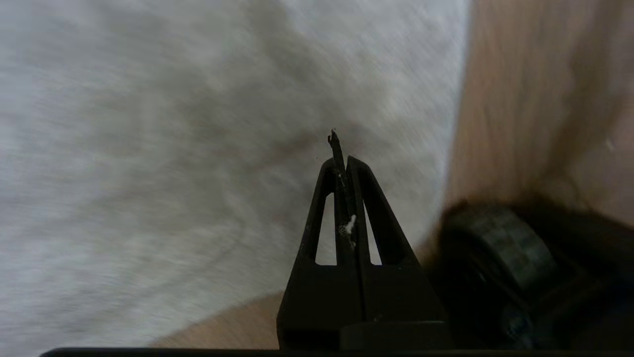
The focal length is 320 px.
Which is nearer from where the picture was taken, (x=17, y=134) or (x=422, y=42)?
(x=17, y=134)

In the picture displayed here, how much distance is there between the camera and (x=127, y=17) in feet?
0.657

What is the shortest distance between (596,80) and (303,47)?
0.417 m

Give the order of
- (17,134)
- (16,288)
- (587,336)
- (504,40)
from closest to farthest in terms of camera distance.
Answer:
(17,134), (16,288), (587,336), (504,40)

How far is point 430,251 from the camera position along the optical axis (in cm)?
45.3

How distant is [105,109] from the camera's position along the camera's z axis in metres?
0.220

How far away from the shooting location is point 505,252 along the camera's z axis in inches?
13.35

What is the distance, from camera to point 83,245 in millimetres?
262

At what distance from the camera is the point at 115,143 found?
23.4cm

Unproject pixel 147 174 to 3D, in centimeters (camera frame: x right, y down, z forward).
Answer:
(-13.5, -0.6, 25.4)

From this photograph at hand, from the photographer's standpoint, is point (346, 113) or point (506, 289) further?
point (506, 289)

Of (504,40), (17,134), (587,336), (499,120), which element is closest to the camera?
(17,134)

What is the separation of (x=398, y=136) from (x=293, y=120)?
0.369 feet

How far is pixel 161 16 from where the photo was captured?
207 millimetres

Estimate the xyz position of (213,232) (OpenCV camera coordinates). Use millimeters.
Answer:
(-99, 48, 304)

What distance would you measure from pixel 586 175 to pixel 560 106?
7.51 inches

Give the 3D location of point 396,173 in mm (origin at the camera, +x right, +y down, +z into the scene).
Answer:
(83, -10, 348)

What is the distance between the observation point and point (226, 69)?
0.237m

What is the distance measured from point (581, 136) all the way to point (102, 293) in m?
0.637

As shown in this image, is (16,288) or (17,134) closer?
(17,134)

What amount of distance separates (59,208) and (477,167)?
17.42 inches

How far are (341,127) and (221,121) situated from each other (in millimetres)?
106

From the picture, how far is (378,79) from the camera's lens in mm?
287
